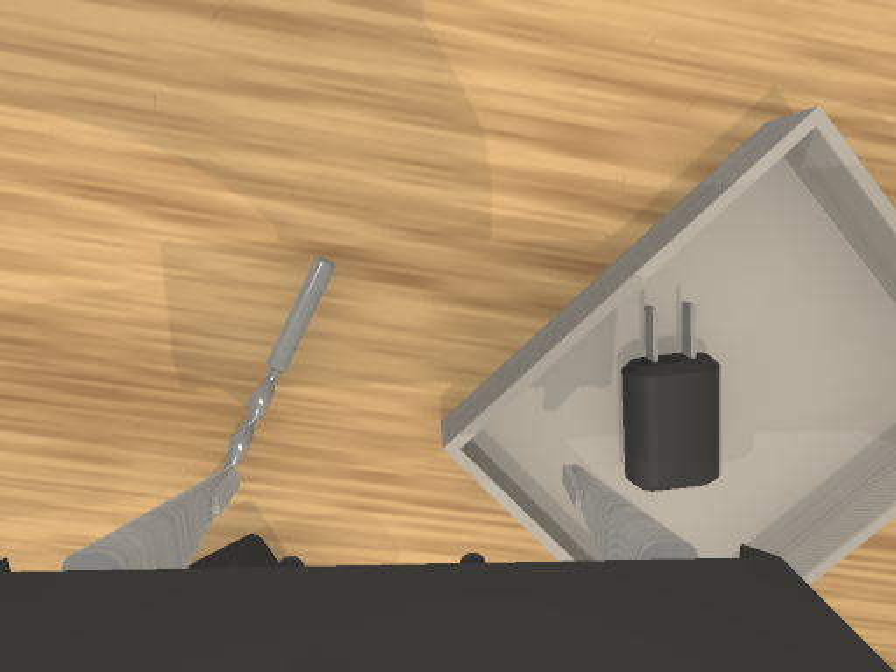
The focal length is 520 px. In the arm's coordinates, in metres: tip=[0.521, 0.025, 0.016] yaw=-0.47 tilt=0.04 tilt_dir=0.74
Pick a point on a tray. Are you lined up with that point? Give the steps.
Tray: at (772, 336)
Going straight down, the gripper lands at: (406, 434)
Error right in the image ≈ 0.130 m
Error up in the image ≈ 0.035 m
Image right, in the arm's axes = (cos(yaw), sin(yaw)) = (cos(-0.47), sin(-0.47)) = (0.892, -0.453)
Image up, in the arm's axes = (-sin(yaw), cos(yaw)) = (0.453, 0.892)
Move = error right × image right + error up × image up = 0.130 × (0.892, -0.453) + 0.035 × (0.453, 0.892) = (0.132, -0.028) m
New position = tip + move = (0.521, 0.025) + (0.132, -0.028) = (0.653, -0.003) m
Distance to move = √(0.132² + (-0.028)²) = 0.135 m
Lined up (within 0.02 m)? 0.135 ≥ 0.02, so no
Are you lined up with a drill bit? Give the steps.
Drill bit: at (280, 356)
Going straight down, the gripper lands at: (406, 434)
Error right in the image ≈ -0.041 m
Error up in the image ≈ 0.031 m
Image right, in the arm's axes = (cos(yaw), sin(yaw)) = (cos(-0.47), sin(-0.47)) = (0.892, -0.453)
Image up, in the arm's axes = (-sin(yaw), cos(yaw)) = (0.453, 0.892)
Move = error right × image right + error up × image up = -0.041 × (0.892, -0.453) + 0.031 × (0.453, 0.892) = (-0.023, 0.046) m
New position = tip + move = (0.521, 0.025) + (-0.023, 0.046) = (0.498, 0.071) m
Distance to move = √((-0.023)² + 0.046²) = 0.051 m
Lined up (within 0.02 m)? 0.051 ≥ 0.02, so no
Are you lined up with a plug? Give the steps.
Plug: at (671, 412)
Going straight down, the gripper lands at: (406, 434)
Error right in the image ≈ 0.088 m
Error up in the image ≈ 0.014 m
Image right, in the arm's axes = (cos(yaw), sin(yaw)) = (cos(-0.47), sin(-0.47)) = (0.892, -0.453)
Image up, in the arm's axes = (-sin(yaw), cos(yaw)) = (0.453, 0.892)
Move = error right × image right + error up × image up = 0.088 × (0.892, -0.453) + 0.014 × (0.453, 0.892) = (0.085, -0.027) m
New position = tip + move = (0.521, 0.025) + (0.085, -0.027) = (0.606, -0.002) m
Distance to move = √(0.085² + (-0.027)²) = 0.089 m
Lined up (within 0.02 m)? 0.089 ≥ 0.02, so no
